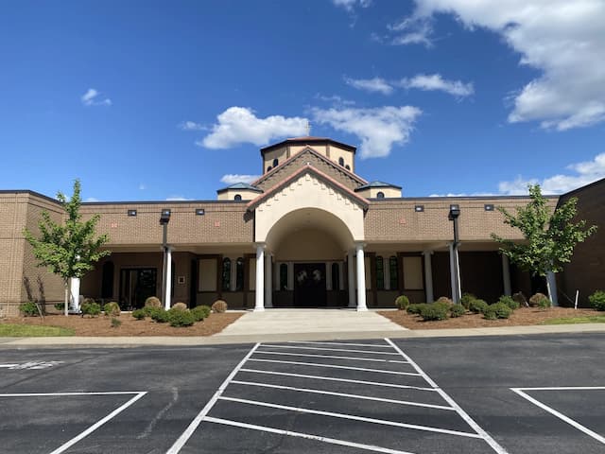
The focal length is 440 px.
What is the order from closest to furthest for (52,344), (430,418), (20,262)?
(430,418), (52,344), (20,262)

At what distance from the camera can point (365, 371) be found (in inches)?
389

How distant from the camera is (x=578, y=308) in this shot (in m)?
22.4

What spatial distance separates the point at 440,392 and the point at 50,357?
428 inches

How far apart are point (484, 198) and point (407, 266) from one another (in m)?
7.40

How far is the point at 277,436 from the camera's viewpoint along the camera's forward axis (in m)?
5.72

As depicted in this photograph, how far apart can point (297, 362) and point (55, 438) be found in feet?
20.3

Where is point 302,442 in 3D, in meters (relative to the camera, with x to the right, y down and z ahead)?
(0.01, 2.67, 5.50)

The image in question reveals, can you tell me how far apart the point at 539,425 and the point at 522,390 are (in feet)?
6.81

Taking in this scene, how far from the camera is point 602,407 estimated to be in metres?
6.94

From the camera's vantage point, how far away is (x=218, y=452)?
517cm

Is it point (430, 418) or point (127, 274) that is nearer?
point (430, 418)

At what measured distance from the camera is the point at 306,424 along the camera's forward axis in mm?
6211

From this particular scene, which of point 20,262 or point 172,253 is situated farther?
point 172,253

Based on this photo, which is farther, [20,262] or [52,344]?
[20,262]

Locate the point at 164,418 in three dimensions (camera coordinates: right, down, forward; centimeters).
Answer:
(-203, 283, 654)

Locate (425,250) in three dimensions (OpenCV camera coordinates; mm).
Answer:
(8477, 1591, 30375)

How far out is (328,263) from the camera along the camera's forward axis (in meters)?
32.8

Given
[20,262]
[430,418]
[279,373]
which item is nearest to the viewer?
[430,418]

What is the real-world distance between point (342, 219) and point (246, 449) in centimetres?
2108

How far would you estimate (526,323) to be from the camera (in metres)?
17.9

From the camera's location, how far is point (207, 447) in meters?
5.32

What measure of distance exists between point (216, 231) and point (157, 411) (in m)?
19.7
